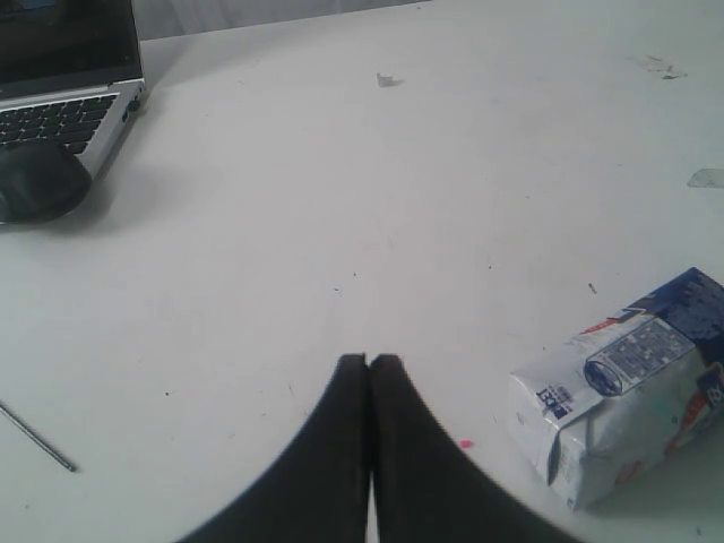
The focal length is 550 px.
Prompt: If the camera had to face the dark mouse squarely, which way would it rotate, right or left?
Response: left

Prompt: Would it be wrong to say the gripper is to the right of the dark mouse in the wrist camera image?
Response: no

